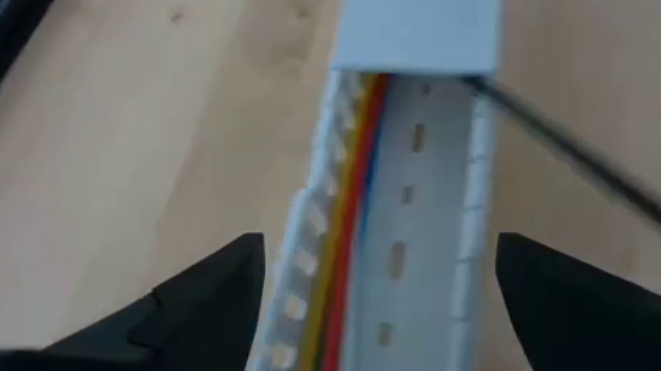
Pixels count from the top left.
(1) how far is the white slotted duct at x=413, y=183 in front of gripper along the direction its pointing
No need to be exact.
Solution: 5 centimetres in the pointing direction.
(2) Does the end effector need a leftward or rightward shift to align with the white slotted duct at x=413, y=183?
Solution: Confirmed: right.
